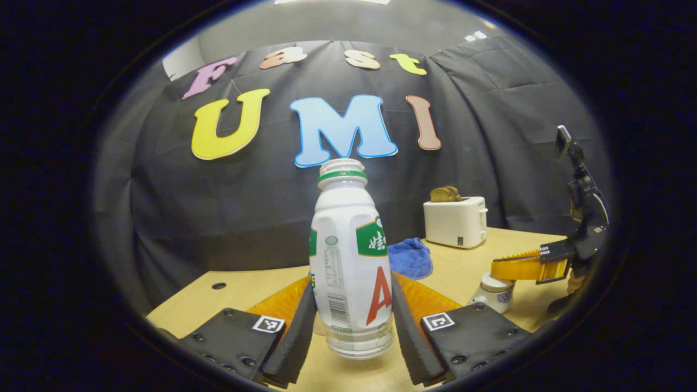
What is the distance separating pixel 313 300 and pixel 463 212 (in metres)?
0.500

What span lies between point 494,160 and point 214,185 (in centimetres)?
139.4

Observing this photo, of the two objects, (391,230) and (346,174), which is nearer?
(346,174)

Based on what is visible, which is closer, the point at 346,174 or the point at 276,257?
the point at 346,174

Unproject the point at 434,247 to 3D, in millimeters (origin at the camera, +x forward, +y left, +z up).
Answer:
(520, -286, -187)

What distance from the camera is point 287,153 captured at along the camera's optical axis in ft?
1.799

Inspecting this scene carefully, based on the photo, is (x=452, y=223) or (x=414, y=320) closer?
(x=414, y=320)

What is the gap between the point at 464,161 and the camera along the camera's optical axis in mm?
710

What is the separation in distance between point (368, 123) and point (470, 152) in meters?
0.574

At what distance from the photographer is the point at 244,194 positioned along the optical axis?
517 mm

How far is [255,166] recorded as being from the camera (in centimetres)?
52.6

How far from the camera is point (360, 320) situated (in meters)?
0.087

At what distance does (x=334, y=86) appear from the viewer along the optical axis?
1.962ft

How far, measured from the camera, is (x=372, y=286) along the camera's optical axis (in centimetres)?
9.7

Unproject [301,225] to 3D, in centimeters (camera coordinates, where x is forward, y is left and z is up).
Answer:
(54.6, 15.8, -9.6)

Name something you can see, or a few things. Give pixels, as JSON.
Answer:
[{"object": "teapot", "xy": [493, 294]}, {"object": "uncapped water bottle", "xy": [349, 256]}]

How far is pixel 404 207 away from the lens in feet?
2.052

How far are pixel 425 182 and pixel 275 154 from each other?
0.575 m
